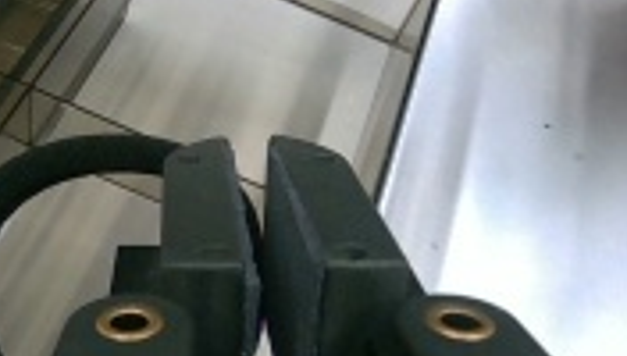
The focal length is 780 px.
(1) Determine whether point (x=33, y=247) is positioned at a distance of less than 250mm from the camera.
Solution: yes
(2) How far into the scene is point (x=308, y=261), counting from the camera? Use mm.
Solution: 83mm
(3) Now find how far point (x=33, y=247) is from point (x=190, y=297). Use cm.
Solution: 11cm
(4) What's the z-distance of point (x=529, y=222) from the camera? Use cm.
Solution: 22cm
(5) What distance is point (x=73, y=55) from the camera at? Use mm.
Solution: 199mm
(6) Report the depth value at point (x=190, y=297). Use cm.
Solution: 8cm
